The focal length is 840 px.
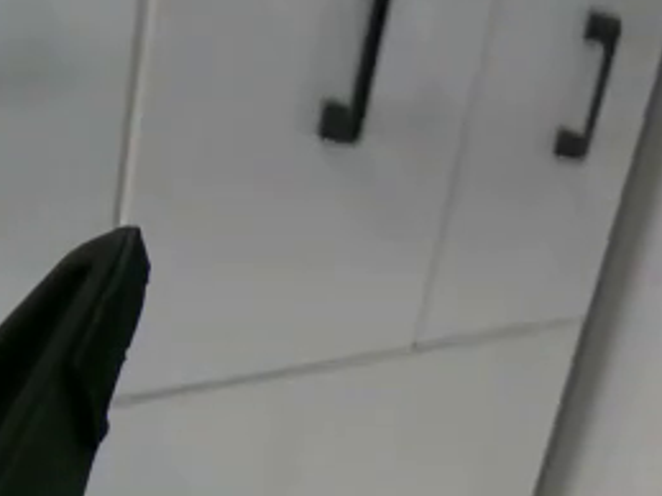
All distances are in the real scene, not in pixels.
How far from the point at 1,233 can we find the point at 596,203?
0.40 m

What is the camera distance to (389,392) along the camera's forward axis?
51.8cm

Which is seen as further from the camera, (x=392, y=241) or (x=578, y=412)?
(x=578, y=412)

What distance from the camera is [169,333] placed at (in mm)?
412

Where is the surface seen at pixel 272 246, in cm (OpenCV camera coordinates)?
(-2.8, 0.0, 43.4)

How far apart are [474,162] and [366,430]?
17.6 cm

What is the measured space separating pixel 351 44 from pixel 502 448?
333 mm

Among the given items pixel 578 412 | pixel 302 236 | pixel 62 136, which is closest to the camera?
pixel 62 136

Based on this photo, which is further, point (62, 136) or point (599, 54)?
point (599, 54)

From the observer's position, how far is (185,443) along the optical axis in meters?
0.44

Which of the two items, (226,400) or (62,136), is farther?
(226,400)

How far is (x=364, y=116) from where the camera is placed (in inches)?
16.95

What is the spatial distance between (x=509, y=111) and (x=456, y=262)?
97 millimetres

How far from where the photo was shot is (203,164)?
39.7 cm

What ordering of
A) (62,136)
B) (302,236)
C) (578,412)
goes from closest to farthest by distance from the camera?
1. (62,136)
2. (302,236)
3. (578,412)

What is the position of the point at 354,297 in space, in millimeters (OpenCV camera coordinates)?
(14, 29, 477)

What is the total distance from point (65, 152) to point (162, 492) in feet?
0.60

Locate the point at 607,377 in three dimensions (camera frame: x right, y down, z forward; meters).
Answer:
(0.255, 0.119, 0.749)

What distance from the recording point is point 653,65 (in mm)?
583

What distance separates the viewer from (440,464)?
572 millimetres

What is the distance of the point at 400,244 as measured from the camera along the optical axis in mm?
485

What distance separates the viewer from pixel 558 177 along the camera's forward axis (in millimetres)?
556

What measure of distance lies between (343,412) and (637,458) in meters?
0.39
